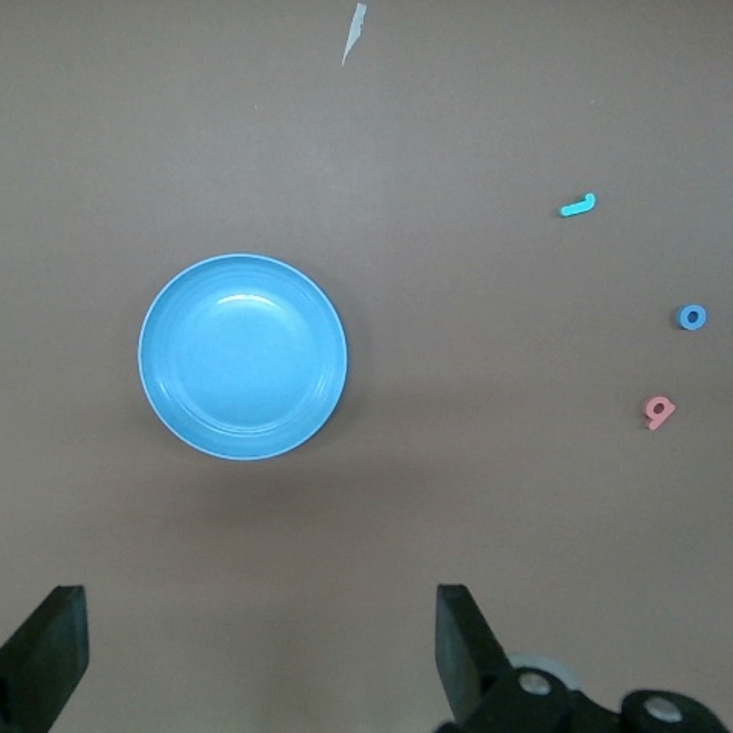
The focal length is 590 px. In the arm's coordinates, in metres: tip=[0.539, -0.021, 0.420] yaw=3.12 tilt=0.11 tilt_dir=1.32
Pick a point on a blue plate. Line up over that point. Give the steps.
Blue plate: at (243, 344)
Going straight down, the gripper lands at: (301, 352)
Offset right in the image ≈ -0.055 m
Offset up in the image ≈ 0.008 m
Image right, in the arm's axes = (cos(yaw), sin(yaw)) = (cos(3.12), sin(3.12)) = (-1.000, 0.022)
Image up, in the arm's axes = (-sin(yaw), cos(yaw)) = (-0.022, -1.000)
Move = offset right × image right + offset up × image up = -0.055 × (-1.000, 0.022) + 0.008 × (-0.022, -1.000) = (0.055, -0.009) m
Goal = tip + move = (0.539, -0.021) + (0.055, -0.009) = (0.594, -0.030) m
Length of the move = √(0.055² + (-0.009)²) = 0.056 m
Lined up before moving (within 0.02 m)? 0.056 ≥ 0.02, so no
